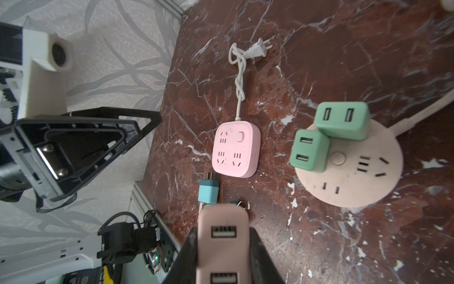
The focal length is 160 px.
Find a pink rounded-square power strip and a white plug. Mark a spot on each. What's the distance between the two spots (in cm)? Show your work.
Pink rounded-square power strip: pixel (237, 136), depth ≈ 29.6 cm
White plug: pixel (257, 50), depth ≈ 30.9 cm
Offset in the image plane ≈ 16.1 cm
Depth offset = 30.9 − 29.6 = 1.3 cm
Total distance = √(offset in the image plane² + depth offset²) = √(16.1² + 1.3²) = 16.2 cm
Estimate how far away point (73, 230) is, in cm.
62.6
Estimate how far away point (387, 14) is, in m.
0.198
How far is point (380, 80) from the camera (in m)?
0.193
